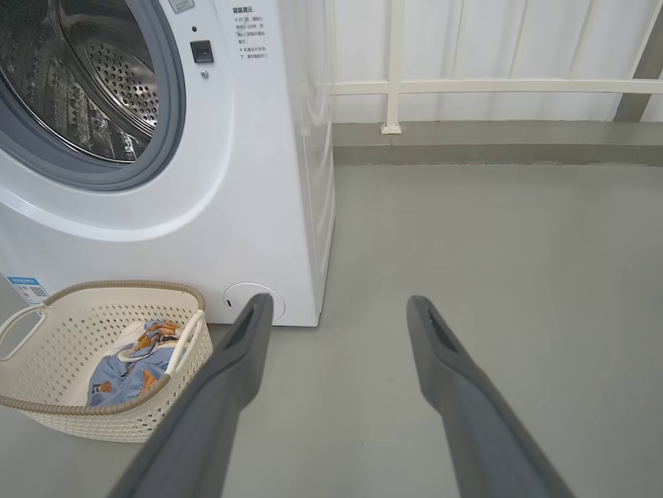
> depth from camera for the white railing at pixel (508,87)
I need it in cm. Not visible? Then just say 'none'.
106.3
